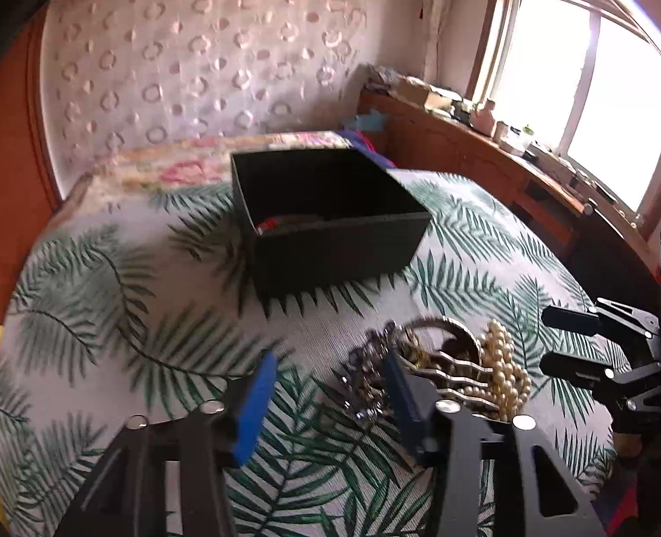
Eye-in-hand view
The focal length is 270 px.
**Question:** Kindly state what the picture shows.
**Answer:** The picture shows a gripper near a pile of jewellery and an open black box on a leaf-patterned cloth in a room with a bright window.

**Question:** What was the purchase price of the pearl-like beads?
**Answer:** The price cannot be determined from the photograph.

**Question:** Checking: how far is the black open box at [331, 226] from the point at [329, 278]?
**Answer:** 4.6 centimetres

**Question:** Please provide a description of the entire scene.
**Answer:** An open black box stands on a surface covered with a white cloth printed with green fern-like leaves, and a pile of jewellery, including bangles and pearl-like beads, lies in front of it. Dark gripper parts, some with blue tips, reach in from the edges of the view. Behind them are a patterned headboard-like panel, a cluttered wooden unit and a bright window.

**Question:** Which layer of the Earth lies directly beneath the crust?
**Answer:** The mantle

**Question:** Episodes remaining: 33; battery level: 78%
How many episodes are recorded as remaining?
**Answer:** There are 33 episodes remaining.

